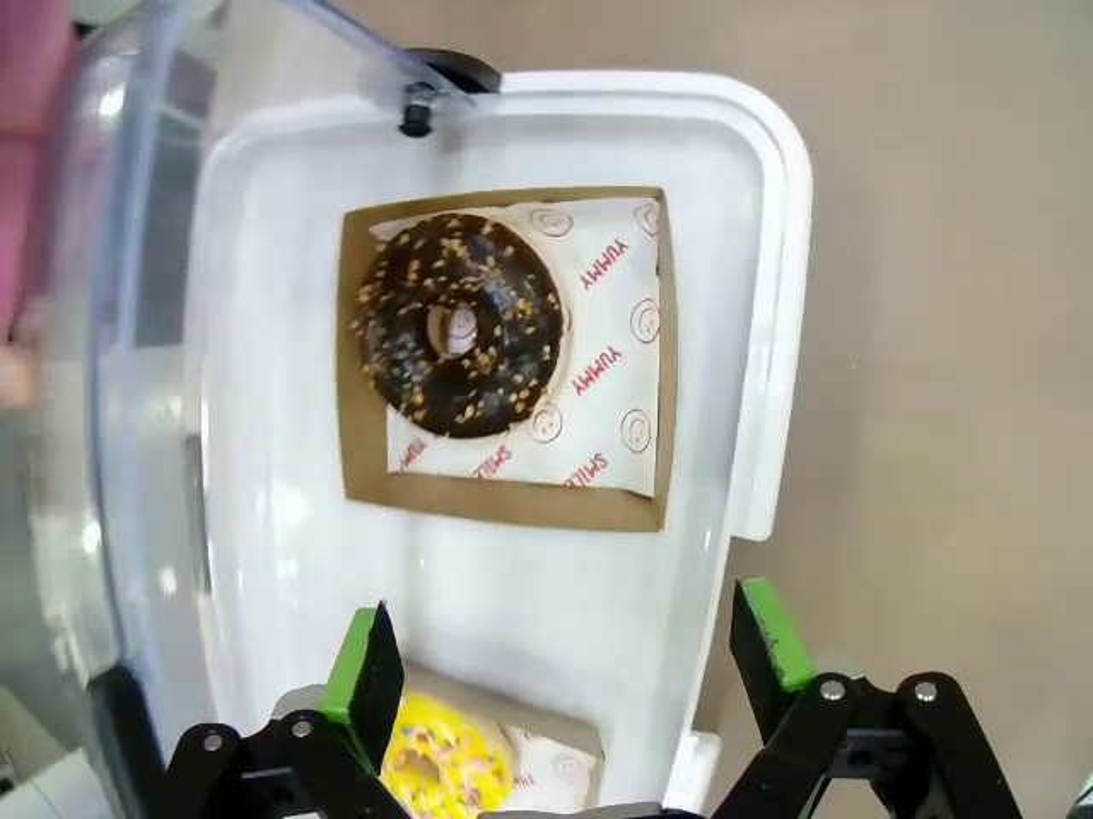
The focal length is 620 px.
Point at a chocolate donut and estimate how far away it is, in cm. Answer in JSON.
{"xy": [450, 263], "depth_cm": 23.2}
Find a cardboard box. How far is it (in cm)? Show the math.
Pixel: (506, 502)
Endpoints: (337, 360), (675, 360)
Size in the image = 675 - 337 = 338 px
Physical size ≈ 14.6 cm
Depth = focal length · physical size / size in the image = 620 · 14.6 / 338 = 26.8 cm
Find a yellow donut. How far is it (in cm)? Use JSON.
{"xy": [446, 763], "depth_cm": 27.1}
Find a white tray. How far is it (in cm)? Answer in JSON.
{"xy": [586, 623], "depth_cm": 27.7}
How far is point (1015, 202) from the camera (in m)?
0.201
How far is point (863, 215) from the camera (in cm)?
22.4
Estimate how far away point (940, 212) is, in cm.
21.3
